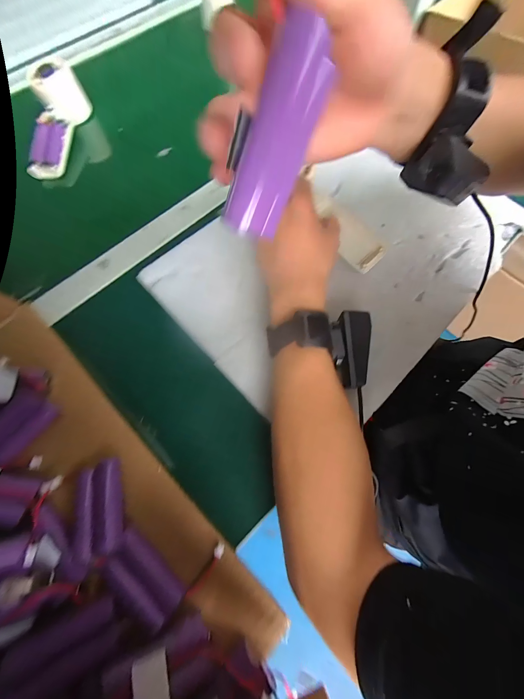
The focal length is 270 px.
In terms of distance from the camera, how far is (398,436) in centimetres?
37.9

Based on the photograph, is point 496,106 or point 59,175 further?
point 59,175

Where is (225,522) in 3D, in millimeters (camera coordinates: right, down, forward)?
(-31, 149, 231)

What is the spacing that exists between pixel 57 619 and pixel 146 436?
0.13m

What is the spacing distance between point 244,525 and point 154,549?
7.3 centimetres

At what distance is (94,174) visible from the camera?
0.55m

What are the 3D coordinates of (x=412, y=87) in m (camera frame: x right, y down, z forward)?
(0.086, -0.149, 0.153)

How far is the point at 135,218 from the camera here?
0.62 metres

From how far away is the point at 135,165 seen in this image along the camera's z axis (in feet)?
1.89

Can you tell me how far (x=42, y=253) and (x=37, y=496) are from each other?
0.55 m

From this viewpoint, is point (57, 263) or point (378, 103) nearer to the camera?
point (378, 103)

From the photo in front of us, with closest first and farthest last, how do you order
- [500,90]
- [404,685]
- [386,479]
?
[404,685] < [500,90] < [386,479]

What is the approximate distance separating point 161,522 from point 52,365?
19.5 cm

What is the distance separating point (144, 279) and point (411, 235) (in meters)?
0.32

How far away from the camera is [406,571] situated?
0.16 meters

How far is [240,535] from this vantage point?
0.23 meters

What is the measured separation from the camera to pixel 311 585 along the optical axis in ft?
0.60

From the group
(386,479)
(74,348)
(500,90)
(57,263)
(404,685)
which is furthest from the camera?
(57,263)

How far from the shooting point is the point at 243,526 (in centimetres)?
23.0

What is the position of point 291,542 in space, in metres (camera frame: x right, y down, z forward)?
(0.023, 0.148, 0.206)

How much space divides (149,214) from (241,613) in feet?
2.36

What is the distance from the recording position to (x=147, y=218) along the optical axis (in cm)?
63.7

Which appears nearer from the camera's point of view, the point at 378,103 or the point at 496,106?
the point at 378,103
